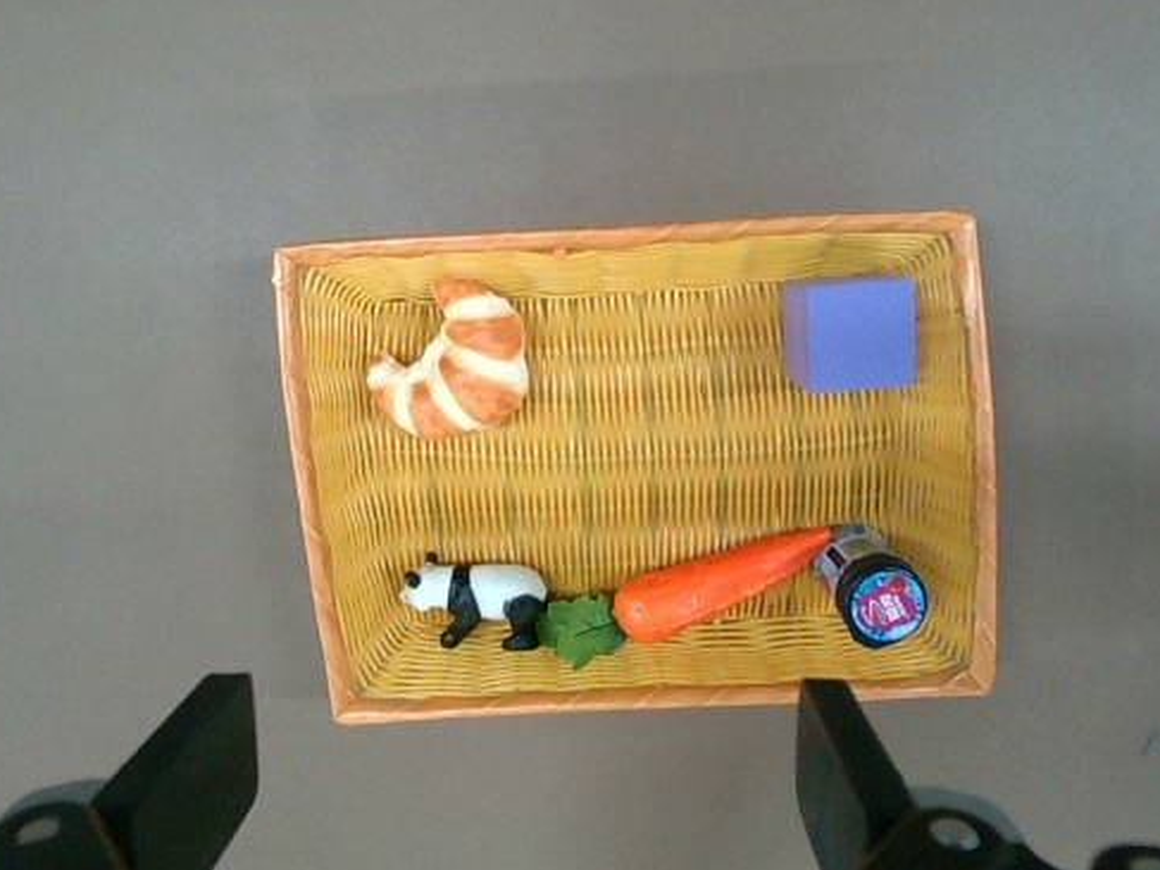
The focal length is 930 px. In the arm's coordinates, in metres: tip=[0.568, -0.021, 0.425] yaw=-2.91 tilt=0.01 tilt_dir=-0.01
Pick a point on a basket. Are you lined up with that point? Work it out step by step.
Basket: at (663, 444)
Going straight down, the gripper lands at: (576, 426)
Error right in the image ≈ 0.055 m
Error up in the image ≈ -0.013 m
Image right, in the arm's axes = (cos(yaw), sin(yaw)) = (cos(-2.91), sin(-2.91)) = (-0.973, -0.230)
Image up, in the arm's axes = (-sin(yaw), cos(yaw)) = (0.230, -0.973)
Move = error right × image right + error up × image up = 0.055 × (-0.973, -0.230) + (-0.013) × (0.230, -0.973) = (-0.057, 0.000) m
Target = tip + move = (0.568, -0.021) + (-0.057, 0.000) = (0.511, -0.021) m
Distance to move = √((-0.057)² + 0.000²) = 0.057 m
Lined up (within 0.02 m)? 0.057 ≥ 0.02, so no
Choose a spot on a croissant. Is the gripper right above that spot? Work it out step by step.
Croissant: at (468, 380)
Going straight down, the gripper lands at: (576, 426)
Error right in the image ≈ -0.061 m
Error up in the image ≈ 0.034 m
Image right, in the arm's axes = (cos(yaw), sin(yaw)) = (cos(-2.91), sin(-2.91)) = (-0.973, -0.230)
Image up, in the arm's axes = (-sin(yaw), cos(yaw)) = (0.230, -0.973)
Move = error right × image right + error up × image up = -0.061 × (-0.973, -0.230) + 0.034 × (0.230, -0.973) = (0.067, -0.019) m
Target = tip + move = (0.568, -0.021) + (0.067, -0.019) = (0.635, -0.040) m
Distance to move = √(0.067² + (-0.019)²) = 0.070 m
Lined up (within 0.02 m)? 0.070 ≥ 0.02, so no
